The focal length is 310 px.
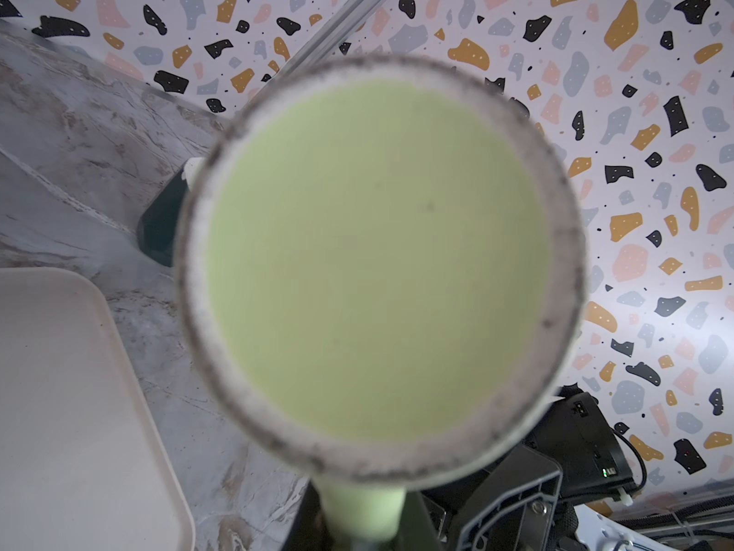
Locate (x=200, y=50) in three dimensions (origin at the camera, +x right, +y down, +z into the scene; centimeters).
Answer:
(-26.9, -33.9, 51.2)

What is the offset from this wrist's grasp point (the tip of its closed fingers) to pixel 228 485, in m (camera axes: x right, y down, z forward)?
(-0.147, 0.155, 0.226)

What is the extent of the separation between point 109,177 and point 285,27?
0.390m

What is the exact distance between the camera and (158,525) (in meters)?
0.254

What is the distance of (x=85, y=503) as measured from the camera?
0.224m

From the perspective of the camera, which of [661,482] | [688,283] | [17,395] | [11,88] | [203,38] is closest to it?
[17,395]

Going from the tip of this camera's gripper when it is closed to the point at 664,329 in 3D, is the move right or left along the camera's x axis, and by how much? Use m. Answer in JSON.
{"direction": "right", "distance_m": 0.535}

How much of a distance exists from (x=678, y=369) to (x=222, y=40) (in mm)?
955

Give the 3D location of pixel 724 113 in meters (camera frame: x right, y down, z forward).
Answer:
(0.561, -0.237, 0.495)

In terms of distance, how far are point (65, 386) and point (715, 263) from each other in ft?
2.885

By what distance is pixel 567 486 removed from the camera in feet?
0.693

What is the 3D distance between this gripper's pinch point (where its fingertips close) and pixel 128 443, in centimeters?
27.9

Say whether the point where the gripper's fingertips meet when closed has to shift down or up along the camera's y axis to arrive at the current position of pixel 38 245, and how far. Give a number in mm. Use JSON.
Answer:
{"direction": "up", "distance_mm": 79}

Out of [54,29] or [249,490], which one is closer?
[249,490]

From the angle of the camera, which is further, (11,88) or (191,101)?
(191,101)

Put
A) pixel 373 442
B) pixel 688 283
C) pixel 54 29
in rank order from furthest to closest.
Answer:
pixel 688 283, pixel 54 29, pixel 373 442

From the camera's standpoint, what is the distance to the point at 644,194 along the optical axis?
21.05 inches

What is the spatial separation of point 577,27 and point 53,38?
2.495 feet

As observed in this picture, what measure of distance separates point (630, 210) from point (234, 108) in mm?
772

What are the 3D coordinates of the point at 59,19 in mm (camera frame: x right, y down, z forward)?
(-372, -291, 387)

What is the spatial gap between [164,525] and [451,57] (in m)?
0.739

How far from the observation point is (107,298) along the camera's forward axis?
301 millimetres

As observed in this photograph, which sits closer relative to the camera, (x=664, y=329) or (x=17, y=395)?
(x=17, y=395)

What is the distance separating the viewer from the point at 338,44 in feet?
2.038

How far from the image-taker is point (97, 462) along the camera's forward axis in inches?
9.45

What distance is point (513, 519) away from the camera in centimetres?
14.0

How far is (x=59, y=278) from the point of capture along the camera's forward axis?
26.9 centimetres
